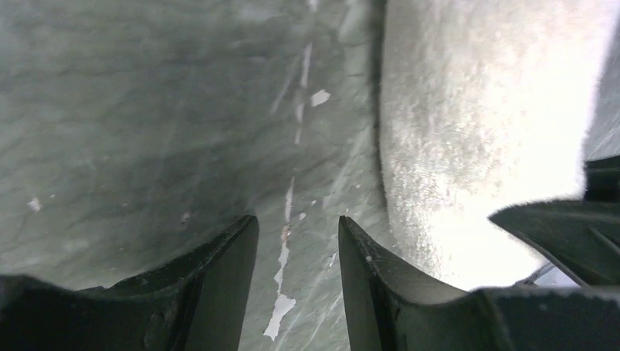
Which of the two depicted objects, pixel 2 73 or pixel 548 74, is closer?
pixel 2 73

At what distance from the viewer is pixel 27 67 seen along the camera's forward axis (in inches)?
3.36

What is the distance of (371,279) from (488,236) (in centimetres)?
10.7

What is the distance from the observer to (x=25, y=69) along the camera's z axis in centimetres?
8.5

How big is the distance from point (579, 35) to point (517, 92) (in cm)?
2.3

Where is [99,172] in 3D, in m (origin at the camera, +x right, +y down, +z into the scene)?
(-0.068, -0.001, 0.106)

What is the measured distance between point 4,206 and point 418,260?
0.18m

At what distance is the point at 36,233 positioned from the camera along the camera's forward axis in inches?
4.09

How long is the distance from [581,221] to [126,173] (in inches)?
6.84

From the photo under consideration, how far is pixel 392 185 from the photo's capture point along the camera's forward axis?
0.584ft

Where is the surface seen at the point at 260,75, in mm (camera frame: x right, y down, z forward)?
(-18, -36, 122)

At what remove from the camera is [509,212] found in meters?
0.14

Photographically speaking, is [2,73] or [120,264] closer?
[2,73]

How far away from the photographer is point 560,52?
0.364 feet

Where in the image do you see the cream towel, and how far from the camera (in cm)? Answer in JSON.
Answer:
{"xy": [484, 133], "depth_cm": 13.0}

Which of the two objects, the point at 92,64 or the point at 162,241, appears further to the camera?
the point at 162,241

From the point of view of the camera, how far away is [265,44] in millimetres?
118

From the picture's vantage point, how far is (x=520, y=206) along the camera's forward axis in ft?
0.46
